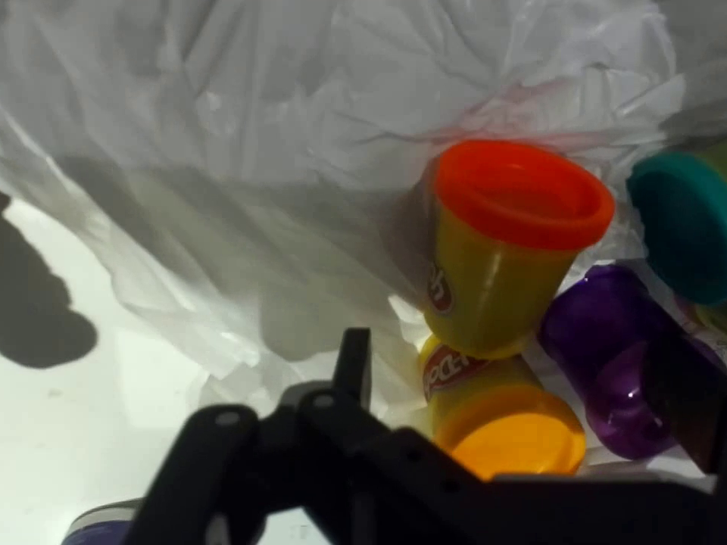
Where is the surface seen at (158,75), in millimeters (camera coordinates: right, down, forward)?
(-51, -50, 145)

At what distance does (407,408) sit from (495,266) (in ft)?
0.251

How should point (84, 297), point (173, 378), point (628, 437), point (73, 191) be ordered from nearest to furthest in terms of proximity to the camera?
1. point (73, 191)
2. point (628, 437)
3. point (84, 297)
4. point (173, 378)

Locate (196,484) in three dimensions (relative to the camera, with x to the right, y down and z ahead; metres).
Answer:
(-0.027, 0.035, 0.094)

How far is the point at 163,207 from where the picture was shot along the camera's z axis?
0.159 meters

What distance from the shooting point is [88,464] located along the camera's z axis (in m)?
0.227

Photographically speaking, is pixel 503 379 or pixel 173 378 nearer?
pixel 503 379

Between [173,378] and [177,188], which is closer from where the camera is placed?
[177,188]

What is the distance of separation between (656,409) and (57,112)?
0.172 metres

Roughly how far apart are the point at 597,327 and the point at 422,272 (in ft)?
0.201

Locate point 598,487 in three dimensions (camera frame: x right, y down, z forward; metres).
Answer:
(0.040, 0.036, 0.091)

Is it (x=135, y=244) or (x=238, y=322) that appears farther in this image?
(x=238, y=322)

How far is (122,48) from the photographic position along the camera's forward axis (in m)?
0.138

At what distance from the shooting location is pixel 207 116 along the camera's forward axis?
15.4cm

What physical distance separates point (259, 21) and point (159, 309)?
0.291ft

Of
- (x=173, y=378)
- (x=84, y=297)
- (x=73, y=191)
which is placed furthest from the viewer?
(x=173, y=378)

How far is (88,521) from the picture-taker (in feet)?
0.772

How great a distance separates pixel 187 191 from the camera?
16.1 centimetres

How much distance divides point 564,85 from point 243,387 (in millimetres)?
145

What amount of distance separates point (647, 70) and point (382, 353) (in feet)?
0.404

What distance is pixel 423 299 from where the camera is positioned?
19.4 centimetres

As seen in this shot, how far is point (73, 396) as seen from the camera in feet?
0.686

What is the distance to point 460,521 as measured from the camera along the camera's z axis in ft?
0.248
